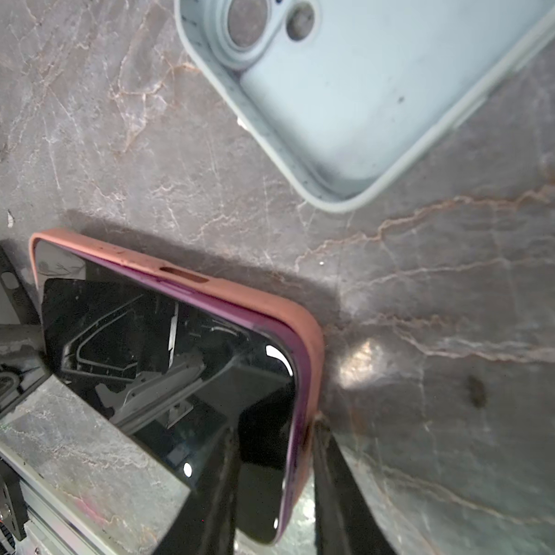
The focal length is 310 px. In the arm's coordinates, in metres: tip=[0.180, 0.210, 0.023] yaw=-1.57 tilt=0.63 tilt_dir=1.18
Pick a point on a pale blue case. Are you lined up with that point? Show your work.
Pale blue case: pixel (372, 95)
Spot straight below the gripper: (271, 445)
Error right in the image ≈ 0.020 m
Error up in the image ≈ 0.090 m
Image right, in the arm's axes = (cos(yaw), sin(yaw)) = (cos(-1.57), sin(-1.57)) = (0.001, -1.000)
Image up, in the arm's axes = (-sin(yaw), cos(yaw)) = (1.000, 0.001)
Move = error right × image right + error up × image up = 0.020 × (0.001, -1.000) + 0.090 × (1.000, 0.001) = (0.090, -0.020) m
Goal = tip + move = (0.180, 0.210) + (0.090, -0.020) = (0.270, 0.190) m
Length of the move = √(0.090² + (-0.020)²) = 0.092 m
Lined up (within 0.02 m)? 0.092 ≥ 0.02, so no
